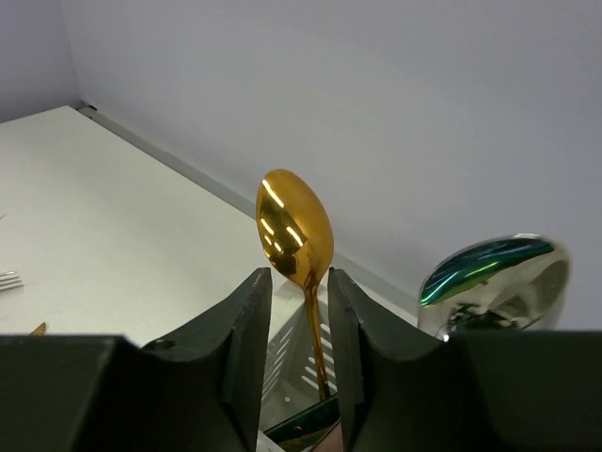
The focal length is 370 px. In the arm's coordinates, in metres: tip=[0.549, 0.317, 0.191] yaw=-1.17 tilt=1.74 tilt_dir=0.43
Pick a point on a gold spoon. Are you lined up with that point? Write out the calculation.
Gold spoon: at (293, 225)
Going straight down, the gripper lands at: (256, 448)
Error right in the picture ≈ 0.001 m
Error up in the picture ≈ 0.053 m
Picture right, in the arm's axes = (cos(yaw), sin(yaw)) = (cos(-1.17), sin(-1.17)) = (0.390, -0.921)
Picture up, in the arm's axes = (-sin(yaw), cos(yaw)) = (0.921, 0.390)
Move = error right · picture right + error up · picture up = 0.001 · (0.390, -0.921) + 0.053 · (0.921, 0.390) = (0.049, 0.020) m
Target = tip + move = (0.549, 0.317) + (0.049, 0.020) = (0.598, 0.337) m
Distance to move = √(0.049² + 0.020²) = 0.053 m
Lined up (within 0.02 m)? 0.053 ≥ 0.02, so no
